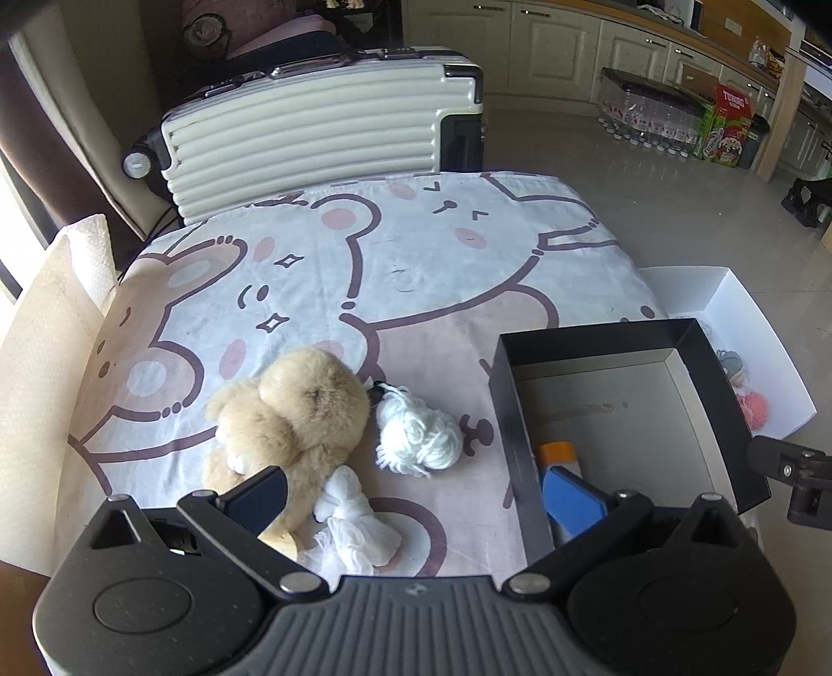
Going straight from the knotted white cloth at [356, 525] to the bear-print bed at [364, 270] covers 0.28 m.
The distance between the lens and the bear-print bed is 0.42 m.
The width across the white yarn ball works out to 0.06 m.
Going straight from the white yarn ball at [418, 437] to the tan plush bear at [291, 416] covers 0.09 m.
